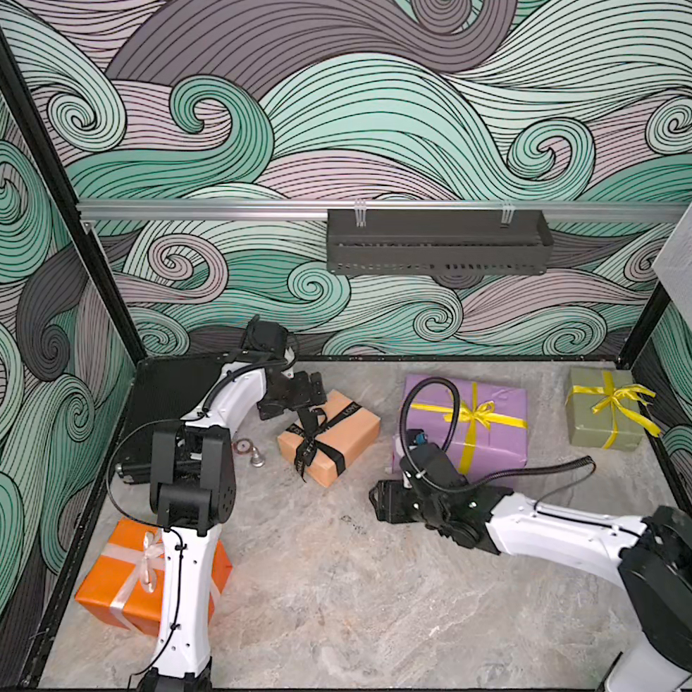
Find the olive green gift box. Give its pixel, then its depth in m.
(604, 406), 1.056 m
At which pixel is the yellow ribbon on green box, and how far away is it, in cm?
(618, 399), 106.2 cm
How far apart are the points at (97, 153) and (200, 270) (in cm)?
27.5
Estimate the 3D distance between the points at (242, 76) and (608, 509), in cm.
100.3
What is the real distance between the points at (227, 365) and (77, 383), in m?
0.430
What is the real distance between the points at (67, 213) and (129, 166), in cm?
15.3
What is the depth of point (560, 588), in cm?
87.9
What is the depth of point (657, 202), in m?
0.978
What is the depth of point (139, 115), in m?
0.858
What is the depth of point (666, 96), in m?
0.842
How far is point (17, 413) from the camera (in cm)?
84.6
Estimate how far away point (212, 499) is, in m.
0.633
